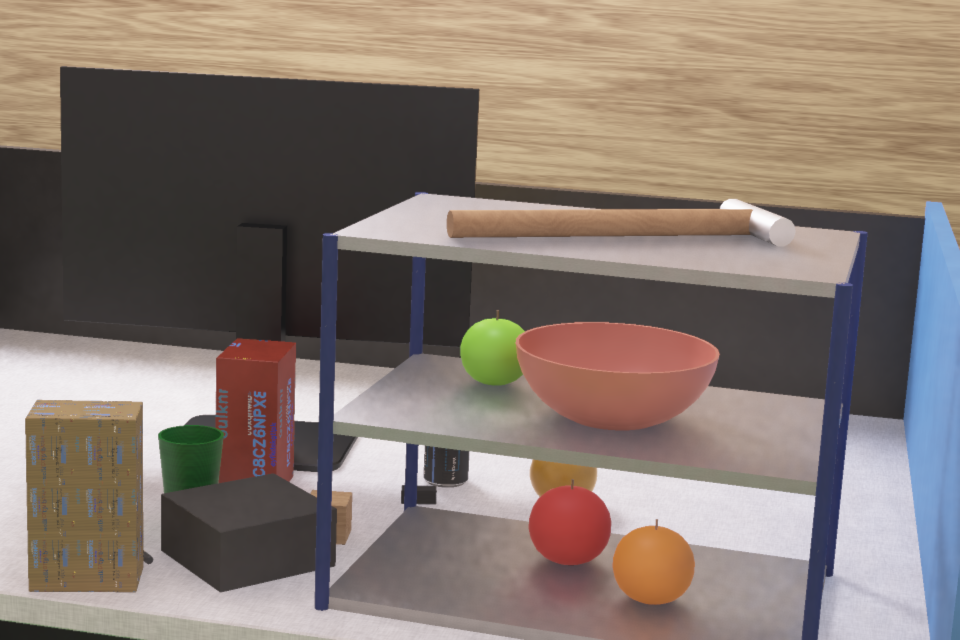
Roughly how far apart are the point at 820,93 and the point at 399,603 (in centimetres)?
249.5

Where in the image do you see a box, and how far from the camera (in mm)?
[84, 495], 1534 mm

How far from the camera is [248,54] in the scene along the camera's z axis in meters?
4.073

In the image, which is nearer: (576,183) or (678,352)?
(678,352)

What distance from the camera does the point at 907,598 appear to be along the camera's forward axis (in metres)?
1.633

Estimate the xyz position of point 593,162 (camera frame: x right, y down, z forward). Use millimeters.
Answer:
(273, -378, 3908)

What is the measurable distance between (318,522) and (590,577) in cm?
28.6

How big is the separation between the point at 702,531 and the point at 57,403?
0.708m

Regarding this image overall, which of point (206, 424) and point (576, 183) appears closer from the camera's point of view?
point (206, 424)

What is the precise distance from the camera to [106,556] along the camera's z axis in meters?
1.550

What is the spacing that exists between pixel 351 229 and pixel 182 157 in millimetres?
519

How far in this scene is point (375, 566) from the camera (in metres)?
1.620

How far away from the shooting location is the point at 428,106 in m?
1.898

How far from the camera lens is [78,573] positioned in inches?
61.08

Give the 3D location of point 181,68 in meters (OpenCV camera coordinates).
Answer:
(-0.757, -0.638, 4.126)

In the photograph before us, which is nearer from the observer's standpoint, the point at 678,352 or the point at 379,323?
the point at 678,352

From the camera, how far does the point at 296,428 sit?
81.15 inches

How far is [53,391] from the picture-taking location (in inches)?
86.93
